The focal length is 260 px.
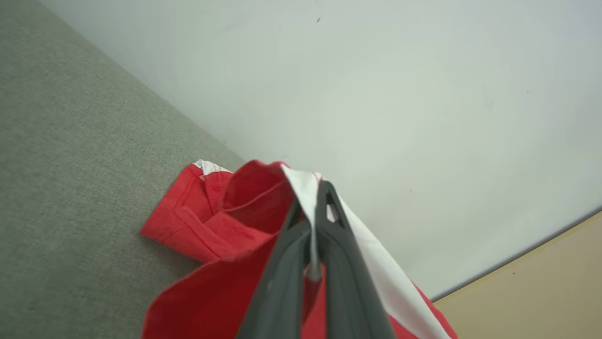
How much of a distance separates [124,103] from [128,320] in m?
0.201

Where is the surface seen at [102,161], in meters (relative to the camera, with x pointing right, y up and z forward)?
(-0.145, 0.006, 0.188)

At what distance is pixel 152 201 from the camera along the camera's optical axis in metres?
0.206

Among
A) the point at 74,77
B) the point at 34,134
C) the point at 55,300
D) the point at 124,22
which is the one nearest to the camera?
the point at 55,300

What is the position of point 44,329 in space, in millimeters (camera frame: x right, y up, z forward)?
(-119, -74, 115)

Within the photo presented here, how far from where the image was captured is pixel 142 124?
10.12 inches

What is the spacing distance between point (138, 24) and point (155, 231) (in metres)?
0.349

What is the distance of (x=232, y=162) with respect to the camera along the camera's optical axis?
0.386 meters

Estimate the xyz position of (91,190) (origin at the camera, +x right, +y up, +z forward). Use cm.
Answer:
(-13.7, -1.4, 16.8)

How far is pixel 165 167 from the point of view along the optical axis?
24.3cm

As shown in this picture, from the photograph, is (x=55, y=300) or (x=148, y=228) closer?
(x=55, y=300)

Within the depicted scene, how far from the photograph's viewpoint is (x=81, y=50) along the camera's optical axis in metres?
0.249

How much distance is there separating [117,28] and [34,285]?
39.1cm

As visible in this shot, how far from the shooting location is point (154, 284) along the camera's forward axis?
17.1 cm

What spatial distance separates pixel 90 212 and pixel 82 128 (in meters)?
0.072

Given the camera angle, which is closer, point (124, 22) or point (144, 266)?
point (144, 266)

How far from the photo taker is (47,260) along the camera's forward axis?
0.129 m

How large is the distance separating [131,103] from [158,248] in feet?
0.534

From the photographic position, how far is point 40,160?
15.1 cm

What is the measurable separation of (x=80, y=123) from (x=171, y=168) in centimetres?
8.0

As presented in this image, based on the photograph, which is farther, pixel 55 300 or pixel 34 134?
pixel 34 134

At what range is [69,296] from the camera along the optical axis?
0.129 m

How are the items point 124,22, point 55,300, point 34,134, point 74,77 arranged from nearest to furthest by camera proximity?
point 55,300 → point 34,134 → point 74,77 → point 124,22
